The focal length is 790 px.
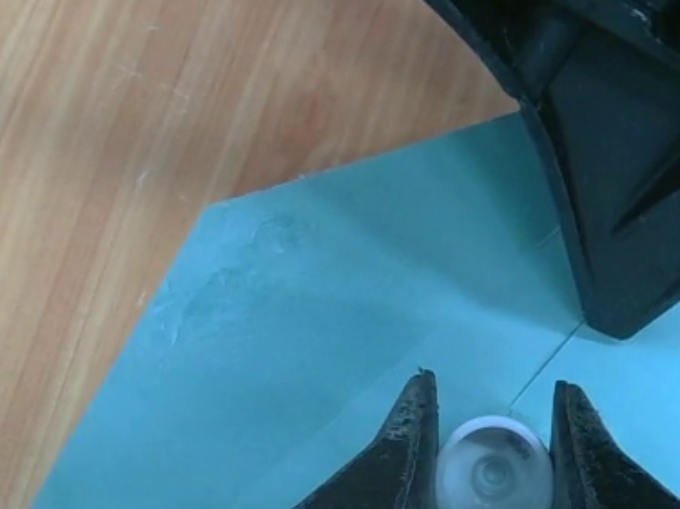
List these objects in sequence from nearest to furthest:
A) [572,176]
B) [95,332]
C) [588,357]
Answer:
1. [572,176]
2. [588,357]
3. [95,332]

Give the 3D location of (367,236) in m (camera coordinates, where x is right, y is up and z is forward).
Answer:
(0.008, 0.005, 0.205)

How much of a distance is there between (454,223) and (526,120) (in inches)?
2.87

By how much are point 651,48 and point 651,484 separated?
0.061m

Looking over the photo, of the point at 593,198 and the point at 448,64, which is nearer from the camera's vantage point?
the point at 593,198

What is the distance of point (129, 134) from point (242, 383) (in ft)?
0.240

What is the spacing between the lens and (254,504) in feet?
0.629

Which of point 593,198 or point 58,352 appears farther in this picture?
point 58,352

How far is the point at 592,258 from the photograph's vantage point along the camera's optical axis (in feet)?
0.531

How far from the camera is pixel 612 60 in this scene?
12.4 cm

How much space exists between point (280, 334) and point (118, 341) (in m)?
0.040

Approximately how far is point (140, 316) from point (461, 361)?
81mm

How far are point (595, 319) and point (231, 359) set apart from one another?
9.0 cm

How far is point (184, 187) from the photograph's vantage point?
217mm

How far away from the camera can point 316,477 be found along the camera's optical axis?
191mm

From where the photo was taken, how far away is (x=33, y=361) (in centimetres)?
21.0

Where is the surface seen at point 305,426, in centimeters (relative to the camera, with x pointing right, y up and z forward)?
(-0.8, -4.2, 19.5)

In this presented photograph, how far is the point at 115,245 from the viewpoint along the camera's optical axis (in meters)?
0.215

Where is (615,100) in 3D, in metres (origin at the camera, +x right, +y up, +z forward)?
(0.047, 0.027, 0.131)

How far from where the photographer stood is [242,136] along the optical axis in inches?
8.59

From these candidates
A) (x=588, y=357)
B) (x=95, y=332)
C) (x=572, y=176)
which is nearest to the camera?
(x=572, y=176)

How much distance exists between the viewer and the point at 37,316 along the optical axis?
213mm

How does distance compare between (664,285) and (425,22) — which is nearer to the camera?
(664,285)
